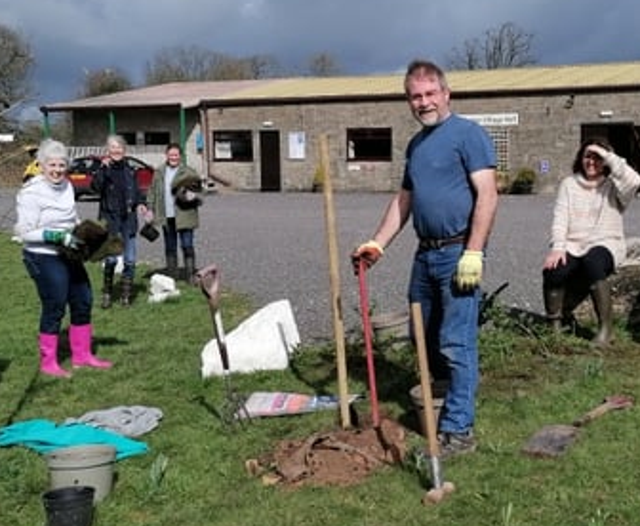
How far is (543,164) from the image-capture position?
31743mm

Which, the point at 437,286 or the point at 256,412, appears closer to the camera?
the point at 437,286

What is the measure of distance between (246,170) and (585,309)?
32.3m

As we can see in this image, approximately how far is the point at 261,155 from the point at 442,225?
113 feet

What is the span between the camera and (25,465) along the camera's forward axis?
193 inches

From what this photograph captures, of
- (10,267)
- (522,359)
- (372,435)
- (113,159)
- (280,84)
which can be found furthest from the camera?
(280,84)

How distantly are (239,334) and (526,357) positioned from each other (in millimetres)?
2384

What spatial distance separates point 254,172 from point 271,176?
31.7 inches

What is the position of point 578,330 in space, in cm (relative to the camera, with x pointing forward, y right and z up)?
(707, 229, -60)

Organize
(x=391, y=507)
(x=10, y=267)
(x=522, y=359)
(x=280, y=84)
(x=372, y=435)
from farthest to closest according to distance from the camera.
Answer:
(x=280, y=84) > (x=10, y=267) > (x=522, y=359) > (x=372, y=435) > (x=391, y=507)

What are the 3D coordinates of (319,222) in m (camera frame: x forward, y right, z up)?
(21.59, 0.01, 1.06)

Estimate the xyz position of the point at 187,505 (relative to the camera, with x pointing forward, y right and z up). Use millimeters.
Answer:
(4263, -664, -1237)

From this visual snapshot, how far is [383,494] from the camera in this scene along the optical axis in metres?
4.15

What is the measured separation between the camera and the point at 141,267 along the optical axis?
525 inches

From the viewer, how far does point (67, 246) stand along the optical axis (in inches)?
264

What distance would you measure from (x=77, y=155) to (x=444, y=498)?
39.3 m

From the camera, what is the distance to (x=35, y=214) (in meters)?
6.62

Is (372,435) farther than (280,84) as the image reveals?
No

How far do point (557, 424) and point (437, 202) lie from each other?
1.64 metres

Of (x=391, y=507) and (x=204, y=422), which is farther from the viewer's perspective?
(x=204, y=422)

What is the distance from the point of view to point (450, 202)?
4.47 m

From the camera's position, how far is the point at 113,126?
142ft

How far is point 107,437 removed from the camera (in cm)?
526
